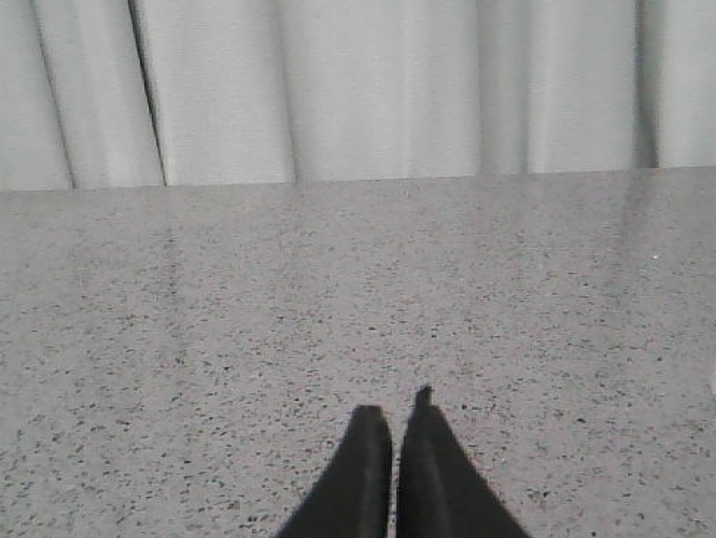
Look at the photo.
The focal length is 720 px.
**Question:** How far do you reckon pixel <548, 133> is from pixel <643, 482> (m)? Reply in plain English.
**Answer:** The actual distance between pixel <548, 133> and pixel <643, 482> is close to 0.413 meters.

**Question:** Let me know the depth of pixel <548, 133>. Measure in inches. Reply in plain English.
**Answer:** Pixel <548, 133> lies at roughly 24.0 inches from the camera.

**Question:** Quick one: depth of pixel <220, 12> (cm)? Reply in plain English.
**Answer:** The z-distance from the camera to pixel <220, 12> is 55.8 centimeters.

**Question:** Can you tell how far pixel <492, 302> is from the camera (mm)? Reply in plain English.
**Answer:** In camera coordinates, pixel <492, 302> has a depth of 383 millimeters.

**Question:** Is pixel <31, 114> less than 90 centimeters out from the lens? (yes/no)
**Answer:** yes

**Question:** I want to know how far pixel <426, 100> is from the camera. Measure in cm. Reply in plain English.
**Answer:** The camera is separated from pixel <426, 100> by 58.1 centimeters.

